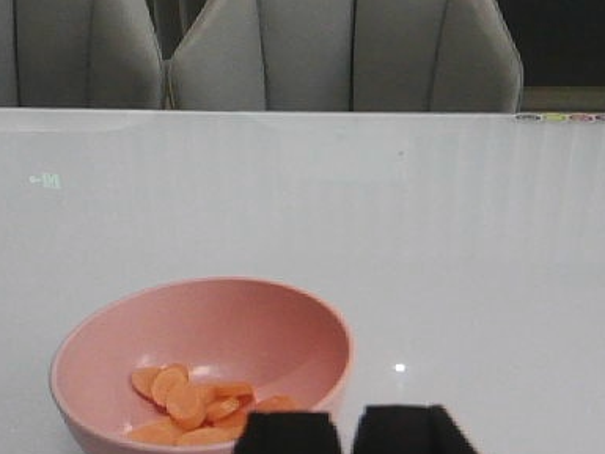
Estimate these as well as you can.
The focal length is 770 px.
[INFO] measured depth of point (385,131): 780 millimetres.
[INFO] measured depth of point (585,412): 378 millimetres.
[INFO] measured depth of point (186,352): 402 millimetres.
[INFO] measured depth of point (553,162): 684 millimetres.
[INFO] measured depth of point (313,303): 388 millimetres.
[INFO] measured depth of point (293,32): 1061 millimetres.
